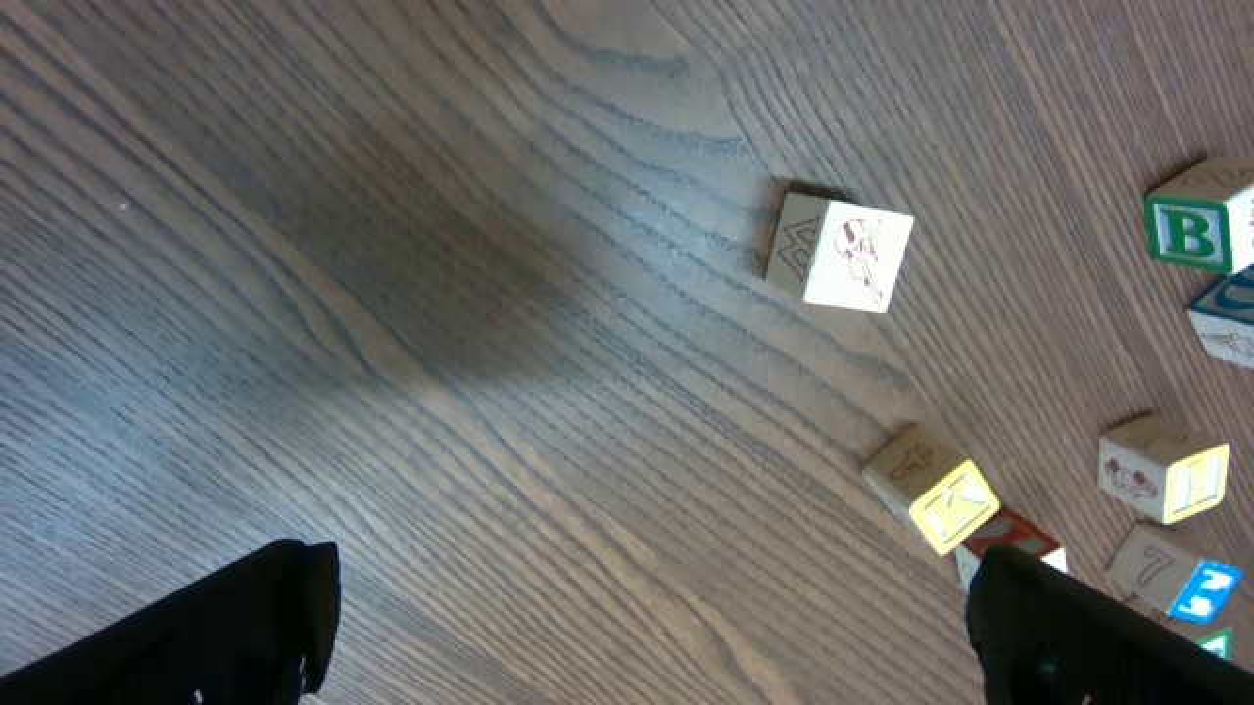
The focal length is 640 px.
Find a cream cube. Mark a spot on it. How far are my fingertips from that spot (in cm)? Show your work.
Where the fingertips would meet: at (622, 578), depth: about 9.5 cm
Cream cube: at (837, 251), depth: about 19.0 cm
Forward = object depth - fingertip depth = 19.0 - 9.5 = 9.5 cm
Right of the fingertips: about 6.3 cm
Down from the fingertips: about -6.4 cm
Straight-line distance = sqrt(forward^2 + right^2 + down^2) = sqrt(9.5^2 + 6.3^2 + (-6.4)^2) = 13.1 cm
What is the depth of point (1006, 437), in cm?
26.8
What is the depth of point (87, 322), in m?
0.176
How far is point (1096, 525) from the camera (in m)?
0.298
